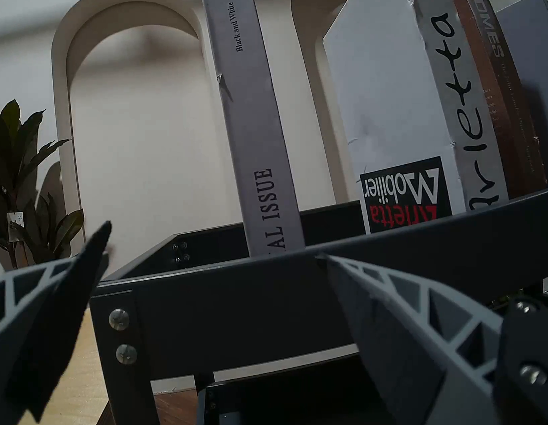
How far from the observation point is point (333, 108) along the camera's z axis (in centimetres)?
186.2

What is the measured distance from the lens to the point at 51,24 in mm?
1350

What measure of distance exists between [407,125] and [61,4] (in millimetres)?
1917

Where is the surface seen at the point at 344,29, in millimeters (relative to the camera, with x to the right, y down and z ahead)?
(79, -189, 325)

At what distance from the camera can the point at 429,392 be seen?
73mm

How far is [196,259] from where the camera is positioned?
52.2 cm

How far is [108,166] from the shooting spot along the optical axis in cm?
160.3

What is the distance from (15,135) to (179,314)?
1.435 m

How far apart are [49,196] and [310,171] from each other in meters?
1.247

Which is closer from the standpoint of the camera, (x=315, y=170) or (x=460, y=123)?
(x=460, y=123)

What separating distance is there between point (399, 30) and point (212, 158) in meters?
1.540

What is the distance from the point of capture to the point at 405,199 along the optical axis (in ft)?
0.978

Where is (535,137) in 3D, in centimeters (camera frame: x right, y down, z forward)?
(23.8, -6.2, 28.0)

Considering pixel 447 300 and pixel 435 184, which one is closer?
pixel 447 300

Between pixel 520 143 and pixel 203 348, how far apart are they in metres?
0.297

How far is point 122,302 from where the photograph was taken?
0.171 meters

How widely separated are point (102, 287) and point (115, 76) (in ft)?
5.938

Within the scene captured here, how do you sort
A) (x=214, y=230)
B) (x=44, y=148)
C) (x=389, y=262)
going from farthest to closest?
(x=44, y=148) > (x=214, y=230) > (x=389, y=262)

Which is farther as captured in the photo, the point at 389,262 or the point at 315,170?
the point at 315,170

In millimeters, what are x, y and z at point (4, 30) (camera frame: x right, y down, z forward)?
(-1403, -942, 1291)

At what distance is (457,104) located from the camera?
0.223m

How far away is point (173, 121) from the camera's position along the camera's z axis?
1673 millimetres

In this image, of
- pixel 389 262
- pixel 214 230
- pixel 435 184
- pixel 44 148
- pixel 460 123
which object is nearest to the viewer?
pixel 389 262
